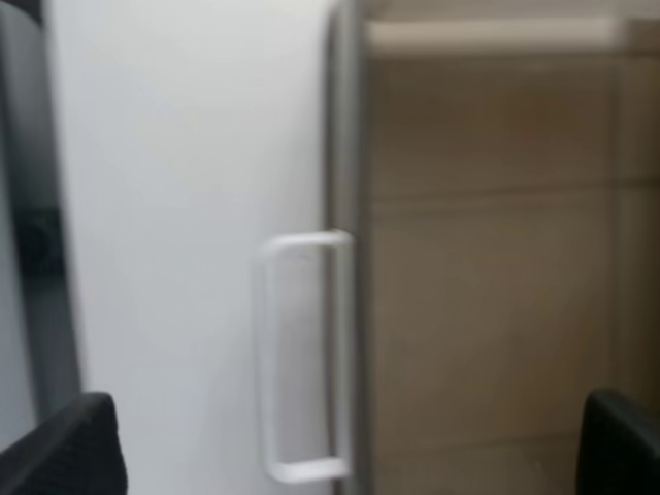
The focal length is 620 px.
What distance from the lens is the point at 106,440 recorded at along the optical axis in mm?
113

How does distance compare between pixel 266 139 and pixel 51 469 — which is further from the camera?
pixel 266 139

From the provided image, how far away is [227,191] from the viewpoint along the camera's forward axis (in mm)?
256

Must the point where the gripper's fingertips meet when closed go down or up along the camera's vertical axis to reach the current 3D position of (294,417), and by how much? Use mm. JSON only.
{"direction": "down", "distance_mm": 41}

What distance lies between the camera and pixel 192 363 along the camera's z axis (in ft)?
0.860

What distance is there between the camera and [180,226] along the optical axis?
0.254m

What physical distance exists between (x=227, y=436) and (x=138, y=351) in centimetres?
5.4

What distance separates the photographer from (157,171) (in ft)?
0.819

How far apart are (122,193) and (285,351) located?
93 millimetres

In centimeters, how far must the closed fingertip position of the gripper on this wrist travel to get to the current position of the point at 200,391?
15.9

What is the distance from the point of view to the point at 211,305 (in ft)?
0.856

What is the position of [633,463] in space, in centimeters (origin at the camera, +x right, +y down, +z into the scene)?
(4.7, 3.3, 9.7)

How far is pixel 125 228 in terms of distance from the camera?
250mm

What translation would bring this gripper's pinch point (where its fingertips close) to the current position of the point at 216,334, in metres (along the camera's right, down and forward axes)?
(-0.052, 0.004, 0.143)

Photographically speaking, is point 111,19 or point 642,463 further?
point 111,19

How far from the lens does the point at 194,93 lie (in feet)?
0.816

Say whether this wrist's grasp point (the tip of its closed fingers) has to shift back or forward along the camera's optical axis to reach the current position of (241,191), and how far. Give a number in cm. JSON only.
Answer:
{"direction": "forward", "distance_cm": 13.7}

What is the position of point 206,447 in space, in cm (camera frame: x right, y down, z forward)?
(-5.2, 8.4, 26.9)

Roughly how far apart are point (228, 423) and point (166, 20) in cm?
16.7

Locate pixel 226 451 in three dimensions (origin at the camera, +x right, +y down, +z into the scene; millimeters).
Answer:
(-44, 86, 270)

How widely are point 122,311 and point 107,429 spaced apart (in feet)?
0.483

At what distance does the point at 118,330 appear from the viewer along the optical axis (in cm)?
25.5

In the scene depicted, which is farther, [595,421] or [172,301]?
[172,301]

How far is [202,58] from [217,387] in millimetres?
136

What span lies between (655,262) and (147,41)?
0.731 ft
